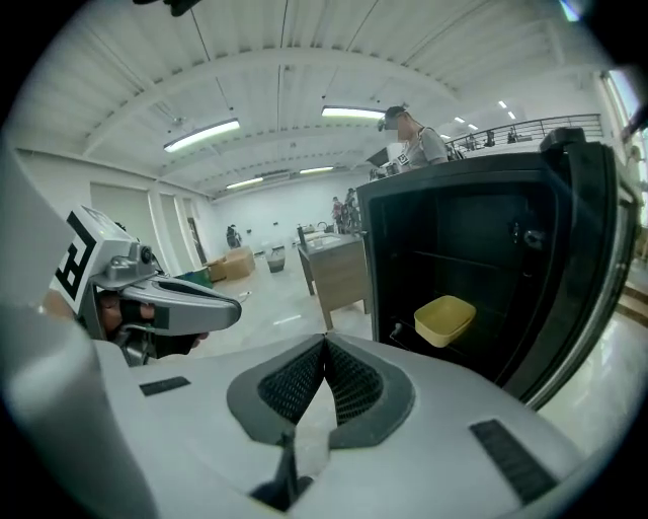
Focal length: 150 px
Input: Which is farther out, the spot at pixel <318, 173> or the spot at pixel <262, 280>?
Output: The spot at pixel <318, 173>.
Input: What's the depth of the spot at pixel <266, 248> in this frame (m)?
Output: 5.75 m.
Input: Say how far the spot at pixel <318, 173> is from the spot at pixel <368, 154>. Give it in m.
Output: 2.01 m.
Input: the depth at the spot at pixel <328, 166> (m)?
Output: 5.24 m.
Input: The spot at pixel <205, 158> further away than the spot at pixel <368, 154>? True or false?
Output: False.
Input: need distance the spot at pixel <382, 155> to the spot at pixel <266, 248>
Give it in m.
Output: 5.36 m.
Input: please estimate depth for the spot at pixel <382, 155>
Give it in m.
Output: 4.39 m.
